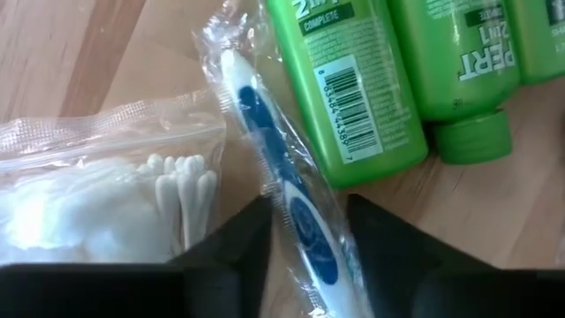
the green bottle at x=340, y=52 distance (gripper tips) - 6 centimeters.
